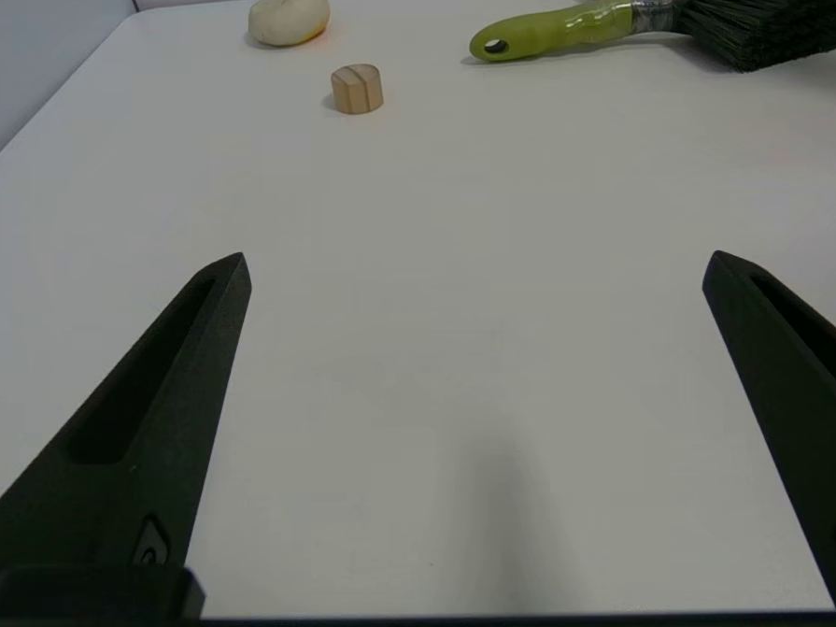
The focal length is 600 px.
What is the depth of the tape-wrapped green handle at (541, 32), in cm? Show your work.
Physical span ≈ 14.6 cm
Edges: (470, 46), (672, 7)
Apparent span = sqrt((672 - 470)^2 + (46 - 7)^2) = 206 px
Distance = focal length * physical span / apparent span = 600 * 14.6 / 206 = 42.5 cm
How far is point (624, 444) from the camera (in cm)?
20.3
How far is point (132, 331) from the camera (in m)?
0.27
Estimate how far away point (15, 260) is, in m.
0.31
